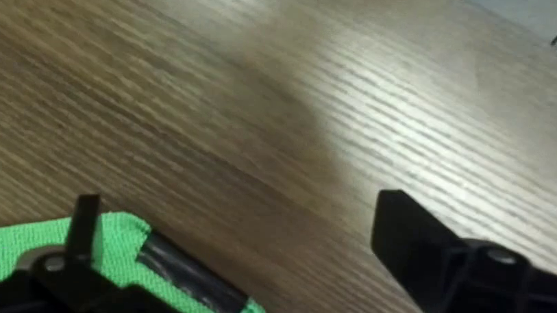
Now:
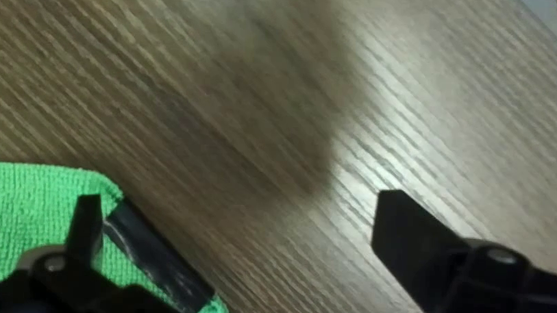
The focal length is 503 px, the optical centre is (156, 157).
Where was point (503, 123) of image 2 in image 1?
[468, 95]
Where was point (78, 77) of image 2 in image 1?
[94, 138]
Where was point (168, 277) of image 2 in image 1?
[205, 290]
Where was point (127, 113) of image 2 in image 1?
[139, 158]
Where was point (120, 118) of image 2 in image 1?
[135, 164]
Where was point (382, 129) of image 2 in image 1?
[361, 124]
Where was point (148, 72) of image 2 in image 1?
[149, 121]
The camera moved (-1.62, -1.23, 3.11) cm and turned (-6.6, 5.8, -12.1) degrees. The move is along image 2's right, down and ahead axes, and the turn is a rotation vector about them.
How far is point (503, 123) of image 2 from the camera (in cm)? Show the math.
Match in image 1: (468, 95)
Lens distortion: small
Without the rotation = (468, 95) rotated by (6.6, -5.8, 12.1) degrees = (417, 100)
Parallax in x = 417 − 503 = -86 px
Pixels from centre = 417 − 156 = 261 px
Depth = (focal length × move right − pixels from centre × move ahead) ÷ parallax = (503 × (-1.62) − 261 × 3.11) ÷ (-86) = (-814.86 − 811.71) ÷ (-86) = -1626.57 ÷ (-86) = 18.9 cm
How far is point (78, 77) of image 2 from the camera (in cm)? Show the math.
Match in image 1: (94, 138)
Lens distortion: small
Without the rotation = (94, 138) rotated by (6.6, -5.8, 12.1) degrees = (52, 60)
Parallax in x = 52 − 78 = -26 px
Pixels from centre = 52 − 156 = -104 px
Depth = (focal length × move right − pixels from centre × move ahead) ÷ parallax = (503 × (-1.62) − (-104) × 3.11) ÷ (-26) = (-814.86 − (-323.44)) ÷ (-26) = -491.42 ÷ (-26) = 18.9 cm
